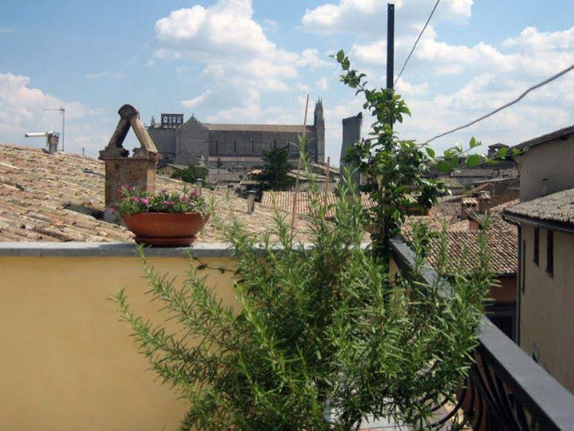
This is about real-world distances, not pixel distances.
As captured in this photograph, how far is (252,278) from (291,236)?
0.57ft

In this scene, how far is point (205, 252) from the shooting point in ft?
10.5

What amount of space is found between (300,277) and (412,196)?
4.85ft

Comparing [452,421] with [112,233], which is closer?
[452,421]

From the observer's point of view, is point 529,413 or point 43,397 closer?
point 529,413

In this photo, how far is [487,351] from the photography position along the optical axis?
1684mm

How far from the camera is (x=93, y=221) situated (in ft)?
26.5

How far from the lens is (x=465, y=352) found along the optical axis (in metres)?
1.66

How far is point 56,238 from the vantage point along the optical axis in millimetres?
6580

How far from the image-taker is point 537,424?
4.28ft

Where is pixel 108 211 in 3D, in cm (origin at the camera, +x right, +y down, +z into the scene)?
(-212, -5, 853)

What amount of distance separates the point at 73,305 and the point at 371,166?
1517 mm

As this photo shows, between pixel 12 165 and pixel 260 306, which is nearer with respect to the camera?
pixel 260 306

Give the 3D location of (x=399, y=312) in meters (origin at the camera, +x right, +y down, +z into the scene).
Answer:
(0.27, 0.23, 1.71)

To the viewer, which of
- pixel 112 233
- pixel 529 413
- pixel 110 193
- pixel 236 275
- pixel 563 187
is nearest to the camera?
pixel 529 413

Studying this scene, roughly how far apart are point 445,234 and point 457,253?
12.6 inches

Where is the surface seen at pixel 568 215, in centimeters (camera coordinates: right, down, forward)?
(344, 0, 865)

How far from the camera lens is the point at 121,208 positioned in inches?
133

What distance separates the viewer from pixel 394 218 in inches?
124

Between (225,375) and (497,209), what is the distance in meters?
22.6

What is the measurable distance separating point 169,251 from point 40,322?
0.70 metres

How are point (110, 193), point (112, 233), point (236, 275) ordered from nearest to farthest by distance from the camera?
point (236, 275)
point (112, 233)
point (110, 193)

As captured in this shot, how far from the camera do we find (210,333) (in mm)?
2048
